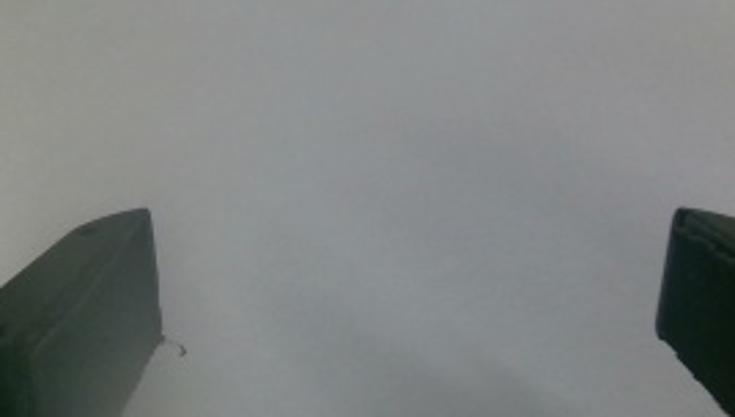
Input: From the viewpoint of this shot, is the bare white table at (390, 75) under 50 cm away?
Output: yes
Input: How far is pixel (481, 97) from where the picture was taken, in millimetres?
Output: 194 mm
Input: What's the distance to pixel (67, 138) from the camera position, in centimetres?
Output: 19.5 cm
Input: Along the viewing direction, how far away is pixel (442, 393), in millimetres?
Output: 139 mm
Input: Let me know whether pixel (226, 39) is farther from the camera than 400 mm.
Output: no
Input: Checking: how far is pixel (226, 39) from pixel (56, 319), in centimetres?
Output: 17.4 cm
